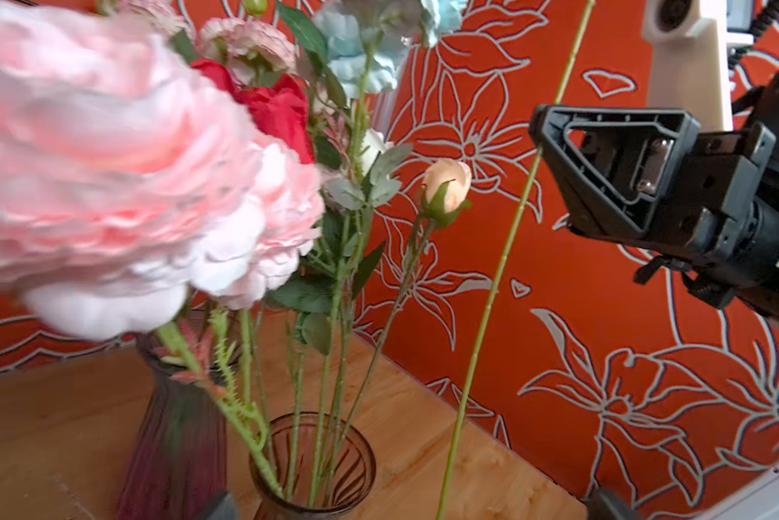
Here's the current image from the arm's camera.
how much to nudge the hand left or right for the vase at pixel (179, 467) left by 226 millimeters
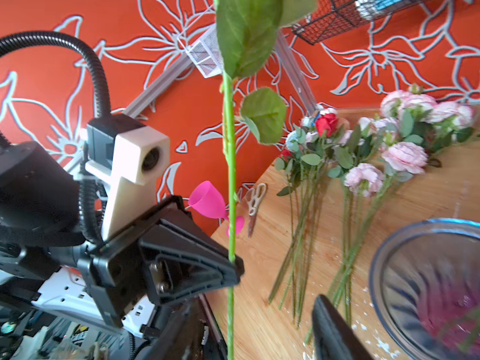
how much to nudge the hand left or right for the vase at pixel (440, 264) right by 151 millimeters
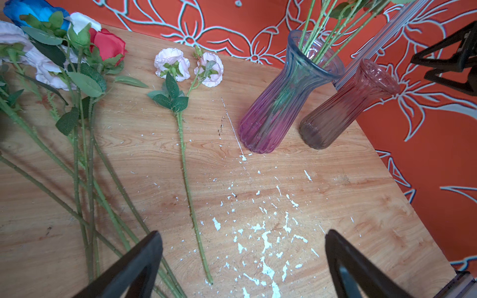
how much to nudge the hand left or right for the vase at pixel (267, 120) right by 52 millimeters
